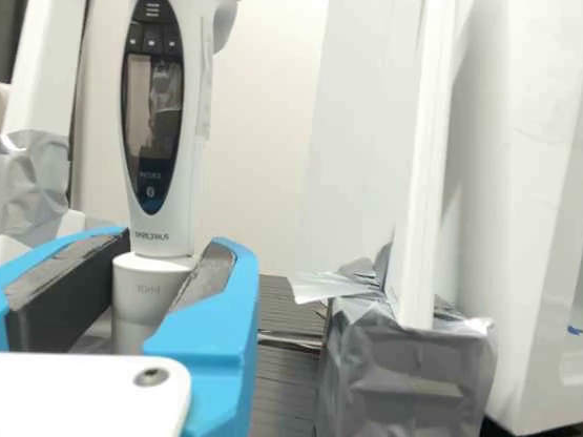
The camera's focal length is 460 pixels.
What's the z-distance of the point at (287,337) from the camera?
roughly 21.0 in
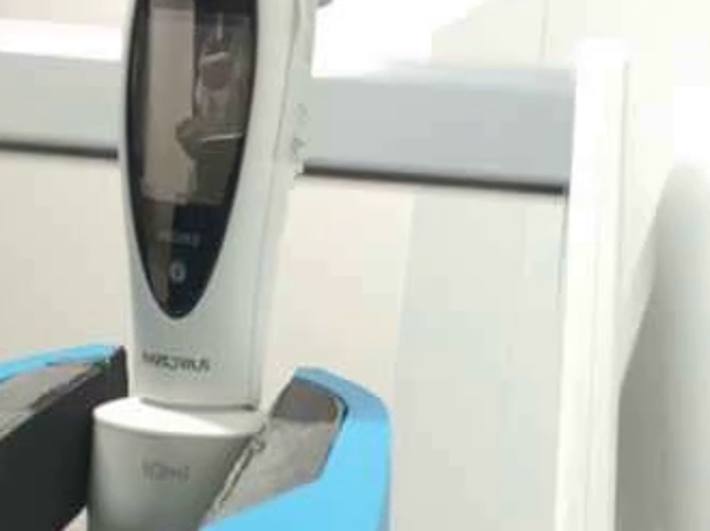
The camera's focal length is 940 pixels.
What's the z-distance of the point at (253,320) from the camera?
roughly 5.1 in
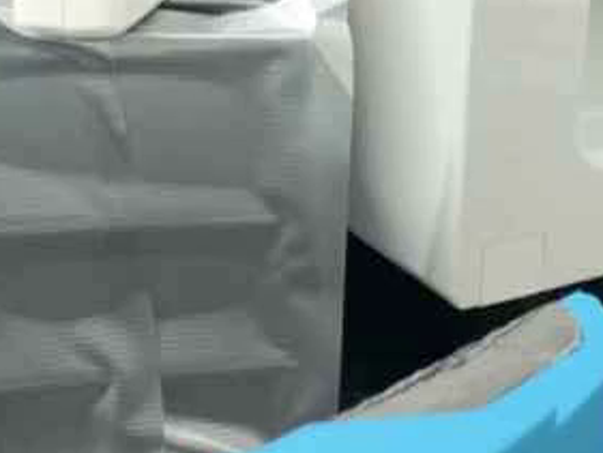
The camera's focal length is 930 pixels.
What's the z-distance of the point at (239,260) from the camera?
roughly 8.8 in
